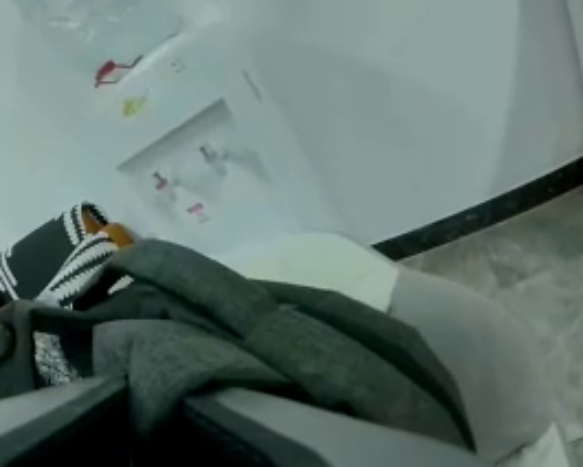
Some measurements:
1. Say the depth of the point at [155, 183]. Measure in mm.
559 mm
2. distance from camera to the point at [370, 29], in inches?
27.3 in
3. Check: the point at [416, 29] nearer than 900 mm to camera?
yes
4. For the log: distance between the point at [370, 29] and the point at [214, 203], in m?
0.506 m
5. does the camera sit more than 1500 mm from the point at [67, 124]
no
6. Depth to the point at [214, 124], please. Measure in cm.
50.5 cm
